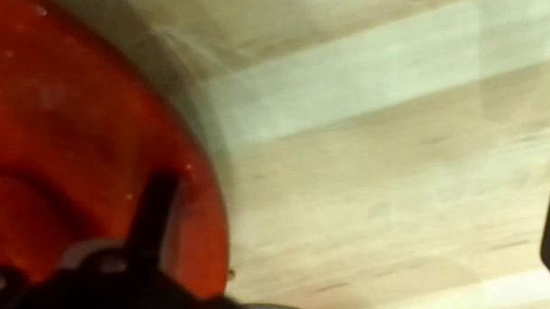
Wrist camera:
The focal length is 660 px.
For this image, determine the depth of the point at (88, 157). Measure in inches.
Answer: Close to 5.8 in.
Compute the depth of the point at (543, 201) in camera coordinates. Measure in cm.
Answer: 19.4 cm, roughly.
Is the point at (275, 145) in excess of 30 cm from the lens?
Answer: No.
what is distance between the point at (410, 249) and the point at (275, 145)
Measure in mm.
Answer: Approximately 65 mm.
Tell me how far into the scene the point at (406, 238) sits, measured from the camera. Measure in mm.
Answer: Roughly 197 mm from the viewpoint.
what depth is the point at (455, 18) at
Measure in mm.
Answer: Roughly 138 mm.
